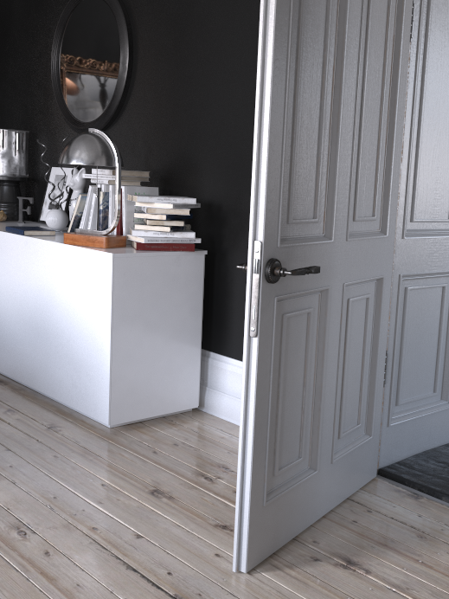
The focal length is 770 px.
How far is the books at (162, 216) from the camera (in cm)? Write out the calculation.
Opposite edges: (134, 214), (190, 216)
Actual size ≈ 29.2 cm
Apparent size = √((190 − 134)² + (216 − 214)²) = 56 px
Depth = focal length × actual size ÷ apparent size = 770 × 29.2 ÷ 56 = 401.5 cm
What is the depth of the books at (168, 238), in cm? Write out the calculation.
Opposite edges: (128, 239), (195, 237)
Actual size ≈ 34.9 cm
Apparent size = √((195 − 128)² + (239 − 237)²) = 67 px
Depth = focal length × actual size ÷ apparent size = 770 × 34.9 ÷ 67 = 401.1 cm
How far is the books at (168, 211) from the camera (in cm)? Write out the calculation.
Opposite edges: (141, 209), (189, 210)
Actual size ≈ 25.3 cm
Apparent size = √((189 − 141)² + (210 − 209)²) = 48 px
Depth = focal length × actual size ÷ apparent size = 770 × 25.3 ÷ 48 = 405.9 cm
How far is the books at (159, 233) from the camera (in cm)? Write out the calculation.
Opposite edges: (130, 233), (195, 234)
Actual size ≈ 33.5 cm
Apparent size = √((195 − 130)² + (234 − 233)²) = 65 px
Depth = focal length × actual size ÷ apparent size = 770 × 33.5 ÷ 65 = 396.8 cm
